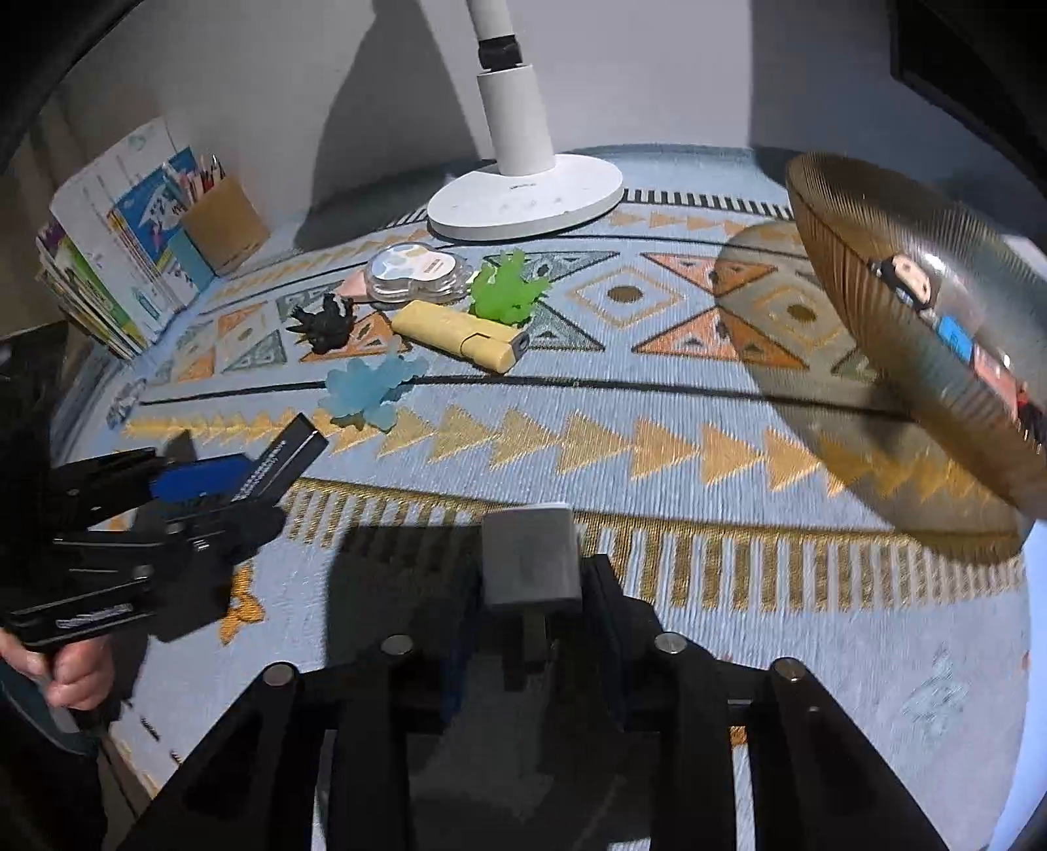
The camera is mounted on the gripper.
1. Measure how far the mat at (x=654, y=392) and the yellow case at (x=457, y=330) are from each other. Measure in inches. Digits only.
3.7
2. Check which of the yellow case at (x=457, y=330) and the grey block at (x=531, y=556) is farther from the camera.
yellow case
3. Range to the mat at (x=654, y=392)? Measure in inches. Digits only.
6.3
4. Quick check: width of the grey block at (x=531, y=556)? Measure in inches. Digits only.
1.0
